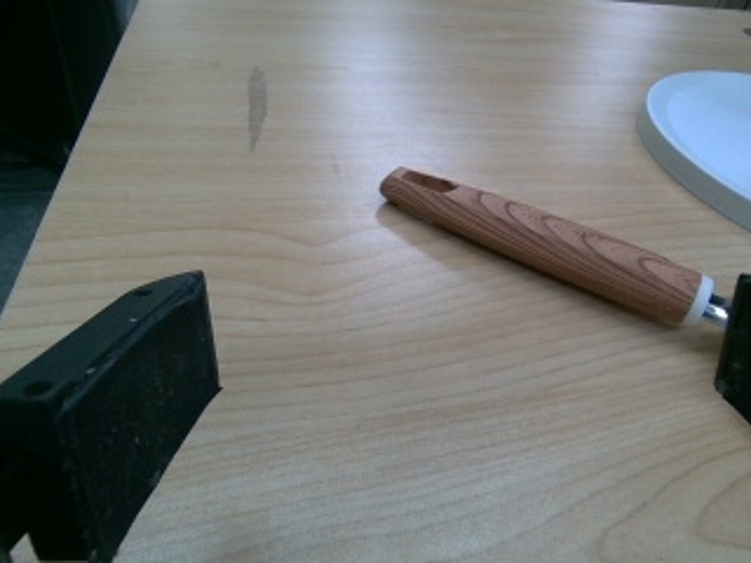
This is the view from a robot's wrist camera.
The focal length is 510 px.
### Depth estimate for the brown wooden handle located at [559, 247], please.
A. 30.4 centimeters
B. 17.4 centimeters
B. 17.4 centimeters

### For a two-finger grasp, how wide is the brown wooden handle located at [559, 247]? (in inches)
0.7 inches

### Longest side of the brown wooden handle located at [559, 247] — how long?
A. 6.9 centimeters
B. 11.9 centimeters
B. 11.9 centimeters

